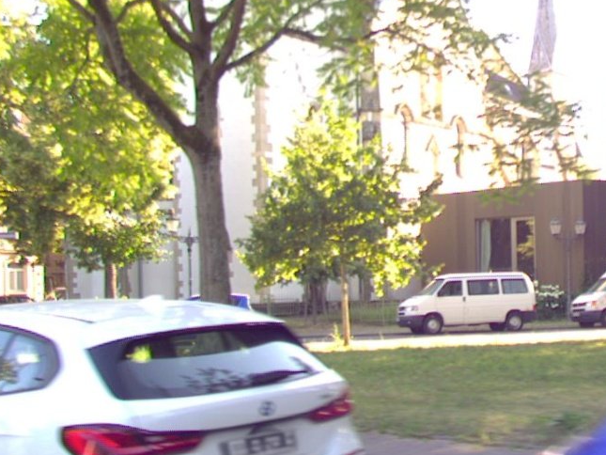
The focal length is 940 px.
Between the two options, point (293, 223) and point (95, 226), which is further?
point (95, 226)

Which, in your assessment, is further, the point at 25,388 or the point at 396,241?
the point at 396,241

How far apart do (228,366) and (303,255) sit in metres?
18.3

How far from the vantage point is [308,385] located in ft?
15.0

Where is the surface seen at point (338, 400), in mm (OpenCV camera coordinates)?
(186, 870, 4831)

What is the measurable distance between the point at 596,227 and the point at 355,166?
55.4ft

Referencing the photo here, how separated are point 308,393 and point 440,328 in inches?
1041

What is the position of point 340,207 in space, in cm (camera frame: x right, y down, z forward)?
(98, -49, 2402)

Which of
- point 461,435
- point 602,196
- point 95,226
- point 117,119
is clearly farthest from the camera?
point 602,196

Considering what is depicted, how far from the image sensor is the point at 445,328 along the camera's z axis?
100ft

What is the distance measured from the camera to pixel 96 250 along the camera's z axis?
1332 inches

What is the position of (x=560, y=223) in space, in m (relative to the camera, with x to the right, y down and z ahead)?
(10.59, -0.21, 37.65)

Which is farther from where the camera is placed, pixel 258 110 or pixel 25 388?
pixel 258 110

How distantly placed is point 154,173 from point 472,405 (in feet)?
35.8

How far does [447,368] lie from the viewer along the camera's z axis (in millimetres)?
13956

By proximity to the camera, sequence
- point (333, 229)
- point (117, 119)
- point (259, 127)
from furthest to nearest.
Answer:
point (259, 127)
point (333, 229)
point (117, 119)

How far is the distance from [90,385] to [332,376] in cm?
124

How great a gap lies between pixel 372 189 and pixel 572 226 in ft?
54.1

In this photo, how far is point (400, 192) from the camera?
76.7ft

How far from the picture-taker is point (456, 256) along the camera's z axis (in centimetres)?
4153

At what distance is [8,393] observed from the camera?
4434 mm

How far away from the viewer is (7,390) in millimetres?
4531

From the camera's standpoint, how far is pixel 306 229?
80.3 ft
